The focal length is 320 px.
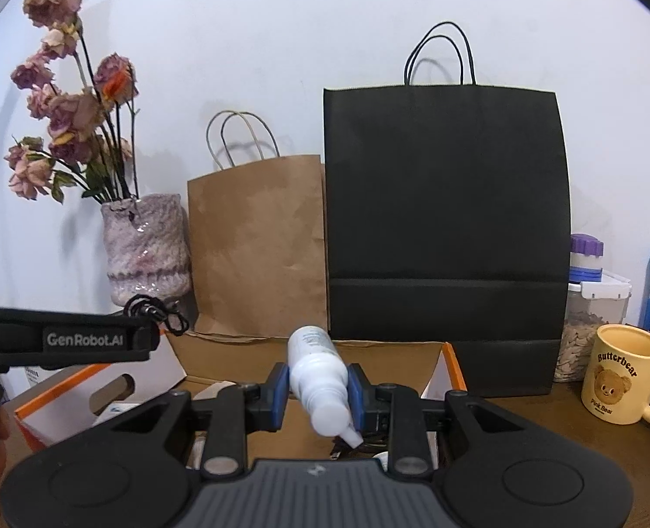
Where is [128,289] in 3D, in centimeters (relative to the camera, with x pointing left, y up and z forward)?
(26.3, -2.8, 37.4)

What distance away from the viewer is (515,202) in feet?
0.877

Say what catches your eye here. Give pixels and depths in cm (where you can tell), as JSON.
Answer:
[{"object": "black paper bag", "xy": [443, 224], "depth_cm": 29.1}, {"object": "white bottle", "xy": [317, 372], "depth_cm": 12.2}, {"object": "yellow bear mug", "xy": [621, 372]}, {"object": "storage jar", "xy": [591, 307], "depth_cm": 26.2}]

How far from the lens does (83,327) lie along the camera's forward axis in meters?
0.095

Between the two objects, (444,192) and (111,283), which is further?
(111,283)

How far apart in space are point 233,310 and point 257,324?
4.1 cm

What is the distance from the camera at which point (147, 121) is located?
0.469 m

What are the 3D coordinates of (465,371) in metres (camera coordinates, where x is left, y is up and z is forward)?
(-0.147, -0.108, 0.300)

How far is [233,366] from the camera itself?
0.343m

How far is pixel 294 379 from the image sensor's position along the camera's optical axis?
0.125 m

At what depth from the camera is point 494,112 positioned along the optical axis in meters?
0.260

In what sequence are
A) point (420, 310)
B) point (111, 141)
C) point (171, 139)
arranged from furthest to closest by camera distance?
point (171, 139) → point (111, 141) → point (420, 310)

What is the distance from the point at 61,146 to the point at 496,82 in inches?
22.10

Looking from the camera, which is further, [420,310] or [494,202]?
[420,310]

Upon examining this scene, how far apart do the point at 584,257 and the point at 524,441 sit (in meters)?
0.317

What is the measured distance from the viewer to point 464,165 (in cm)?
27.8

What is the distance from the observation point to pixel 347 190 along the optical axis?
31.0 centimetres

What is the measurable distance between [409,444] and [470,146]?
28.7cm
